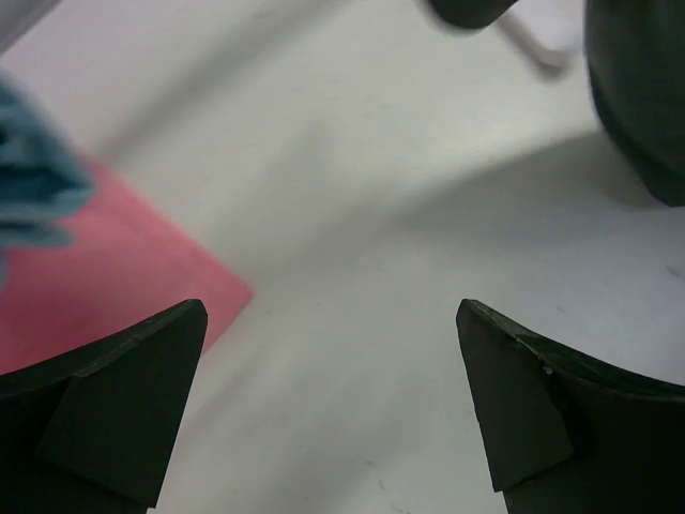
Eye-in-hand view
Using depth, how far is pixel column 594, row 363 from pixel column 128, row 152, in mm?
420 mm
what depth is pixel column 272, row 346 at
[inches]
14.4 in
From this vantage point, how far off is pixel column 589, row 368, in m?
0.083 m
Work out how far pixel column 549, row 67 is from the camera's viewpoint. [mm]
365 mm
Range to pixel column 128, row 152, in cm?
39.3 cm
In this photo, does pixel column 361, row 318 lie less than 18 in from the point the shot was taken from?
yes
